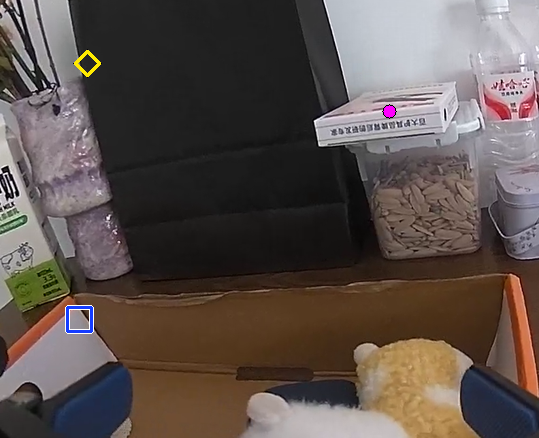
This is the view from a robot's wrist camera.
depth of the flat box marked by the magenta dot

353 millimetres

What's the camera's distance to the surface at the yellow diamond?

496 millimetres

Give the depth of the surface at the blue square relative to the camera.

382 millimetres

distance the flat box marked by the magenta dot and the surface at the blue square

287 millimetres

